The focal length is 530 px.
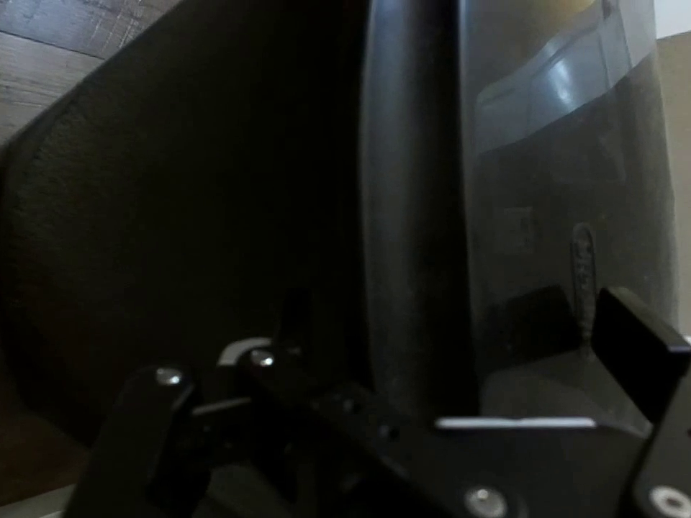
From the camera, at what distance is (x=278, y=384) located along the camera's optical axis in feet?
0.348

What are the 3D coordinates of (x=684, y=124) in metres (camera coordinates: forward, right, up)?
(0.630, 0.410, 0.162)

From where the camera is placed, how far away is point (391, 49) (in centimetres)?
13.6

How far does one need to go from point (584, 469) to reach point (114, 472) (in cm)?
7.5

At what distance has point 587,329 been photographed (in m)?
0.171

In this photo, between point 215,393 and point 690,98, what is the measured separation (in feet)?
2.341

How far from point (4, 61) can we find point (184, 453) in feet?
2.039

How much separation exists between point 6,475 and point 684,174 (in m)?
0.827

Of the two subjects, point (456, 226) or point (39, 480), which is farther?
point (39, 480)

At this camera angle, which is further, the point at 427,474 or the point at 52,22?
the point at 52,22

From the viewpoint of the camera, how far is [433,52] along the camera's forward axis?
0.445 feet

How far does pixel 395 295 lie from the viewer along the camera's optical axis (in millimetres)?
132

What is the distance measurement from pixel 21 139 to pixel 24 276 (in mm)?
134

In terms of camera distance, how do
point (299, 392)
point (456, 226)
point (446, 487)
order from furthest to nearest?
point (456, 226)
point (299, 392)
point (446, 487)

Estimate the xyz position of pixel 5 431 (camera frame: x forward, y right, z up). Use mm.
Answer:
(551, -349, -177)

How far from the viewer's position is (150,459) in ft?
0.282

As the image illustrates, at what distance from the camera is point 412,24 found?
136 mm

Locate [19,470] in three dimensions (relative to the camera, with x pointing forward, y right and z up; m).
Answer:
(0.559, -0.340, -0.222)

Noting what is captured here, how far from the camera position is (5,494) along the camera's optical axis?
0.547 meters

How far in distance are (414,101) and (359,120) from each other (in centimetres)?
1.5

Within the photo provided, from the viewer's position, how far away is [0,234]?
1.753 feet

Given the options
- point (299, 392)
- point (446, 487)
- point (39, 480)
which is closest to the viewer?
point (446, 487)

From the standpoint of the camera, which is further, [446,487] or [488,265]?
[488,265]
